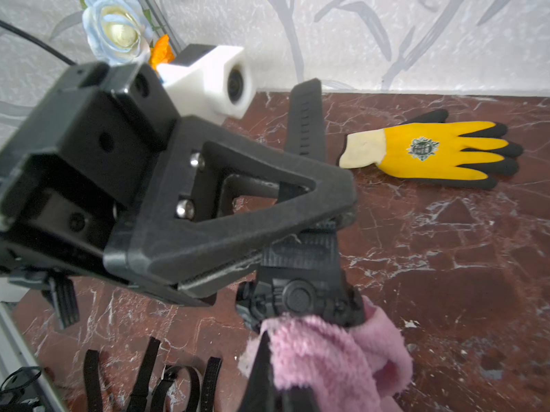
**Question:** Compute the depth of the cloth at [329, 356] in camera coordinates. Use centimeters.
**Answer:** 7.1 centimetres

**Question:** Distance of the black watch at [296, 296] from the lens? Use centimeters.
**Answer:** 8.1 centimetres

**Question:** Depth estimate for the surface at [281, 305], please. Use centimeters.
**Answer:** 8.2 centimetres

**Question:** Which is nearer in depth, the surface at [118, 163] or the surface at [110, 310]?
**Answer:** the surface at [118, 163]

